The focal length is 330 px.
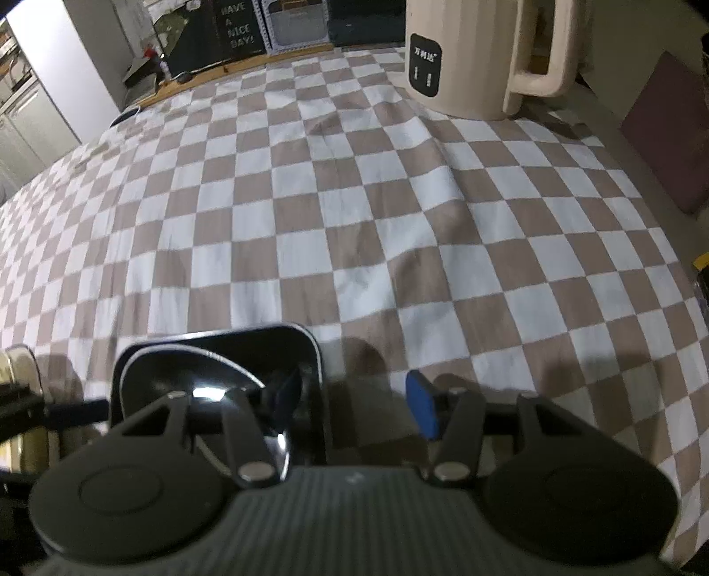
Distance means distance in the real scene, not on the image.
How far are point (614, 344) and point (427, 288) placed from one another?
169 mm

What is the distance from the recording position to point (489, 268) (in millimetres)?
248

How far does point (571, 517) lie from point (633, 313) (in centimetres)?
28.0

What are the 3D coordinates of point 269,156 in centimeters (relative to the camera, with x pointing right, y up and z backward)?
(-9.1, 15.4, -32.6)

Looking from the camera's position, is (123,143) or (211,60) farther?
(211,60)

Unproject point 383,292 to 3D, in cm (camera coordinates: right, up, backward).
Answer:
(2.2, 0.5, -24.1)

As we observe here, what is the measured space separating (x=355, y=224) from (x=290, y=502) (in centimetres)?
24.8

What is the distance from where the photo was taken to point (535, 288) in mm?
238

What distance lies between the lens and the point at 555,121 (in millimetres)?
332

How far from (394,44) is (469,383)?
1679mm

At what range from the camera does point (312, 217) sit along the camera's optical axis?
0.927ft

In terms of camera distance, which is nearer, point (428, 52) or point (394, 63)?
point (428, 52)

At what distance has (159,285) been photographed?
26.8 cm

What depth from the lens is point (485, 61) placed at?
26.8 centimetres

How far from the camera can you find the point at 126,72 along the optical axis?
1427mm

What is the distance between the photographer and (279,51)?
1.470 metres

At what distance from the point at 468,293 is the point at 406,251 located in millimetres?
58

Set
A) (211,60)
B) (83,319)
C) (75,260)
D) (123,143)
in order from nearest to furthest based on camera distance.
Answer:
(83,319)
(75,260)
(123,143)
(211,60)

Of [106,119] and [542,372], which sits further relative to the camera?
[106,119]

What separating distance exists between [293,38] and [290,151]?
1729 millimetres

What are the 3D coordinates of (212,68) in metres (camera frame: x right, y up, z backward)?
(-0.849, 1.389, -1.490)

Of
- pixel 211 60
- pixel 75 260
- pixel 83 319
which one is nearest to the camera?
pixel 83 319

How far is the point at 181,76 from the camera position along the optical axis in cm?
146.2
